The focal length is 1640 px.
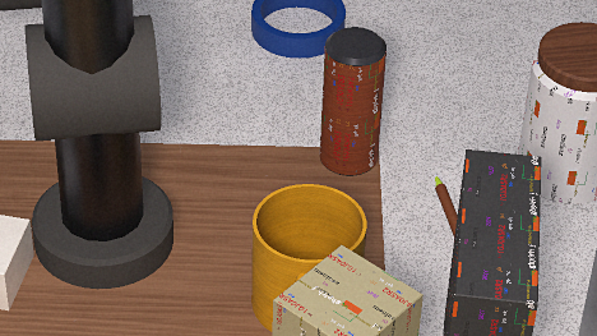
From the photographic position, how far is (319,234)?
4.511 feet

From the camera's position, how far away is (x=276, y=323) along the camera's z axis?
1.12m

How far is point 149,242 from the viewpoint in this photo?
1.37m

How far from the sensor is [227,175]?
1.48 metres

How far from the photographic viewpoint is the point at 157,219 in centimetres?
138.8

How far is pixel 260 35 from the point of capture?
1620 mm
